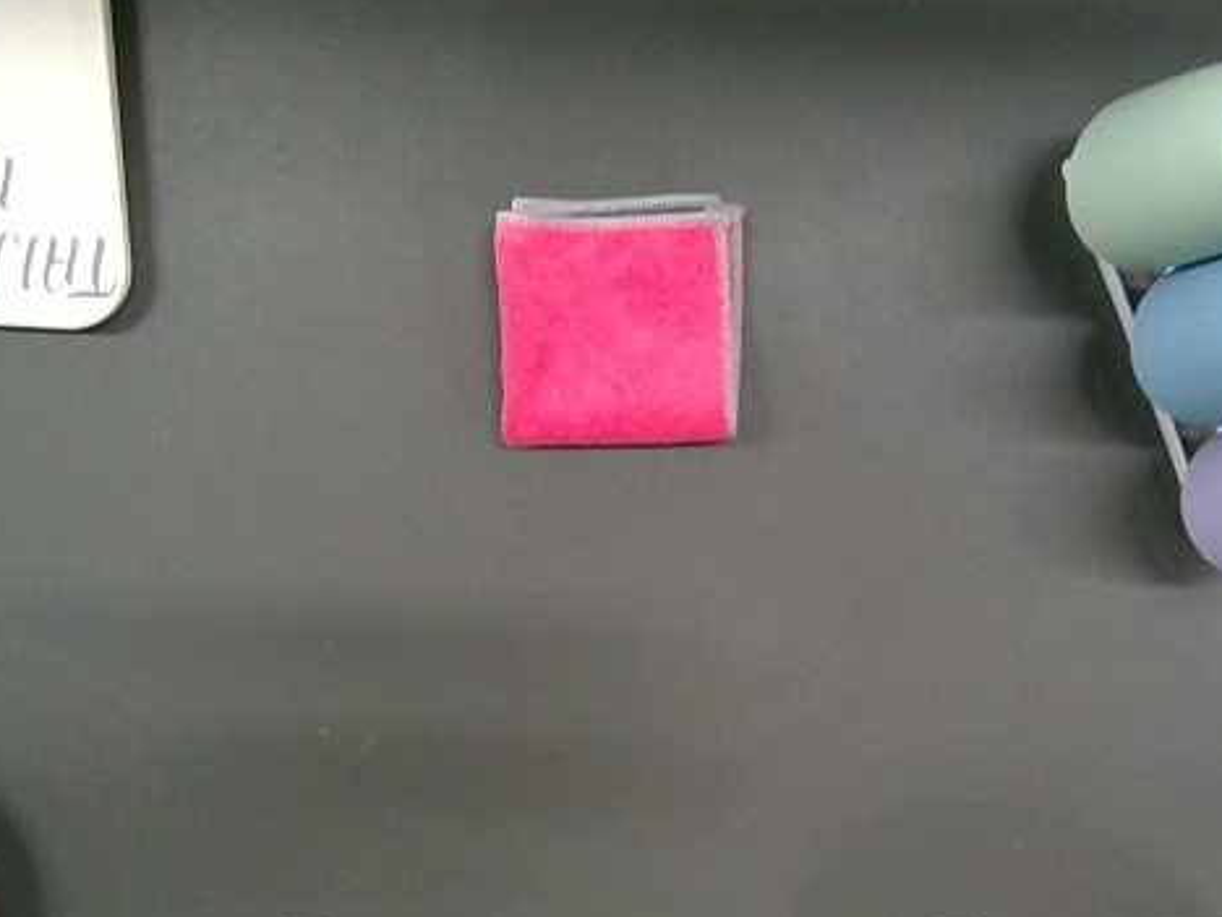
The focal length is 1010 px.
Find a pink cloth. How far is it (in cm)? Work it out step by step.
Position in the image: (617, 291)
Edges: (617, 199), (617, 445)
Size in pixels = 445 - 199 = 246 px
Real size ≈ 12.1 cm
Distance = focal length * real size / size in pixels = 1010 * 12.1 / 246 = 49.7 cm
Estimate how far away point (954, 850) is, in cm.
58.7
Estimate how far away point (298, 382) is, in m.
0.538
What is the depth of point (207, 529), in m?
0.558
